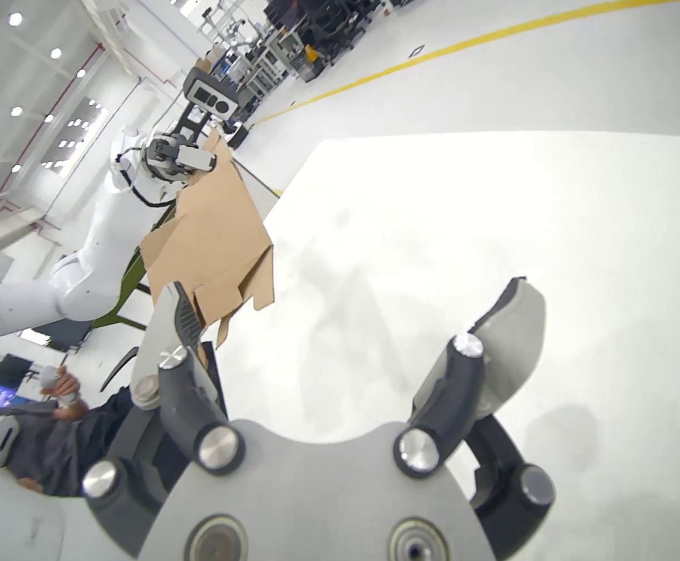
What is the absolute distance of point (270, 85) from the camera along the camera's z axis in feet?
14.502

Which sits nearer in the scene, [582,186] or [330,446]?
[330,446]

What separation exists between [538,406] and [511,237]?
15.8cm

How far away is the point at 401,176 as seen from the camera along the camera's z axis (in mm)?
428

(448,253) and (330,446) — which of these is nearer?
(330,446)

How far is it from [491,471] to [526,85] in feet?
5.448

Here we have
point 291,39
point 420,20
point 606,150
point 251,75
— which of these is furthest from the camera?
point 251,75

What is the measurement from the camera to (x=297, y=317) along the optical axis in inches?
17.95

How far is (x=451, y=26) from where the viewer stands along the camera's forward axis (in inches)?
73.35

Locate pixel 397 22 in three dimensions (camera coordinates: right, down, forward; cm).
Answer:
(66.7, -297.7, 270.7)

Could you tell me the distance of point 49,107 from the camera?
4337mm

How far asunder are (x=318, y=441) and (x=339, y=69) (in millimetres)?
4079

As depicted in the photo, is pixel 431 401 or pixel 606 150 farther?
pixel 606 150

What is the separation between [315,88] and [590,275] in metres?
4.153

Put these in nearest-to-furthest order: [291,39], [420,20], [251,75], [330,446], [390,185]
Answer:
[330,446]
[390,185]
[420,20]
[291,39]
[251,75]

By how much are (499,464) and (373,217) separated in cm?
39.2

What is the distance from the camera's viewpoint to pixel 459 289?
288 mm

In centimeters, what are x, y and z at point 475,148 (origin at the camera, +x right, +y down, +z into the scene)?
(18.5, -18.2, 34.8)

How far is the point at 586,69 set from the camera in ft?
3.118

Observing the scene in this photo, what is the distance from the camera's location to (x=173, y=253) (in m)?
0.253

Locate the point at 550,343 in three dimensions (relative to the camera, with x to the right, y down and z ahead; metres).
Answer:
(0.172, 0.051, 0.216)

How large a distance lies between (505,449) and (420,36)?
313.7cm

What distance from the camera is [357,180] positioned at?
512 millimetres
